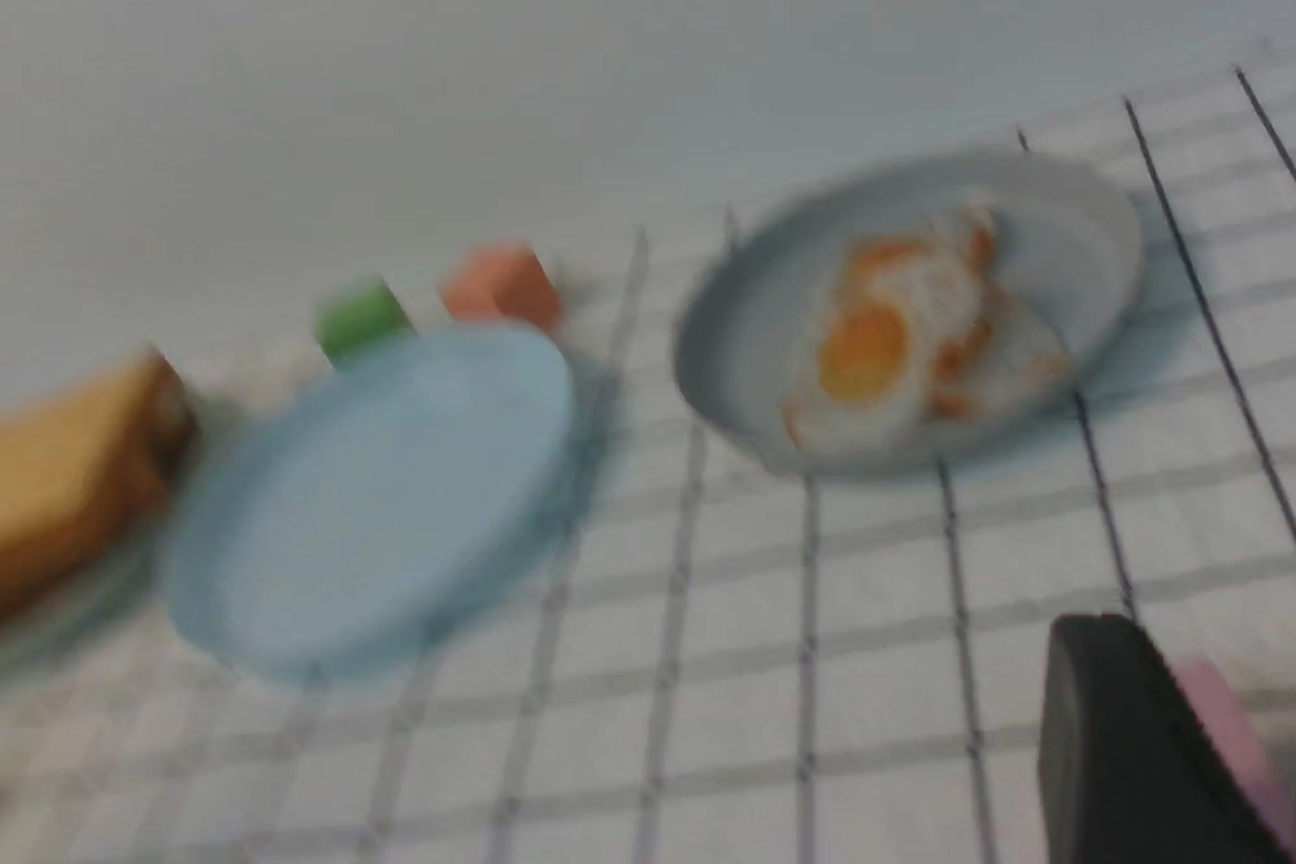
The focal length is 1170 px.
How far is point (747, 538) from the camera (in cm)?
41.2
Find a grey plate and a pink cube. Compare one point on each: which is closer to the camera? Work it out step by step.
Grey plate: at (1070, 235), depth ≈ 47.6 cm
Pink cube: at (499, 287), depth ≈ 55.1 cm
Compare the depths: 47.6 < 55.1
Closer: grey plate
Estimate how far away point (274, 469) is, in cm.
54.9
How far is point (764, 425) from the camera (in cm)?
45.4
